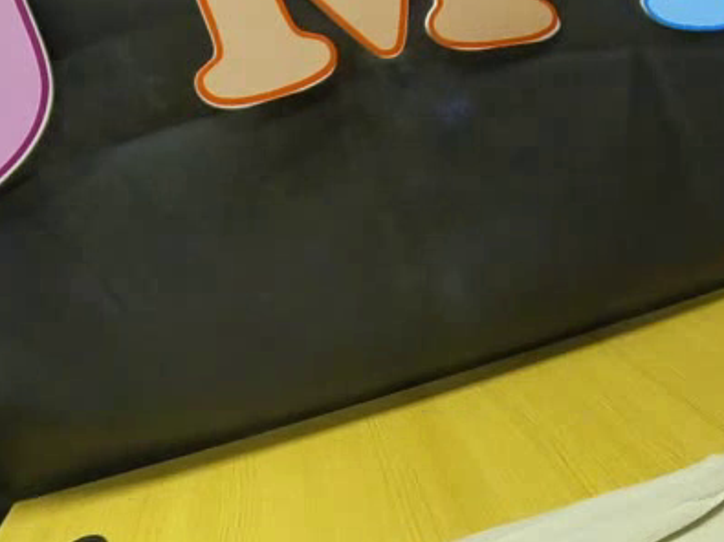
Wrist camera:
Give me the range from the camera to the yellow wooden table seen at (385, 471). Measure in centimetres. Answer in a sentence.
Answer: The yellow wooden table seen at (385, 471) lies at roughly 46.9 centimetres from the camera.
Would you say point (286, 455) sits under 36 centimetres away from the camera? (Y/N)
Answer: N
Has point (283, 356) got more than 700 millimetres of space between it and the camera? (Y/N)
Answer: N
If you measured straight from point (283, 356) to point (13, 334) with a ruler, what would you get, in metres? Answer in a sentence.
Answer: The distance from point (283, 356) to point (13, 334) is 0.239 metres.
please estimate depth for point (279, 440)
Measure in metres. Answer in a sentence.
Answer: Point (279, 440) has a depth from the camera of 0.554 metres.
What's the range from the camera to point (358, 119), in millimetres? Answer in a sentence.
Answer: From where the picture was taken, point (358, 119) is about 448 millimetres away.
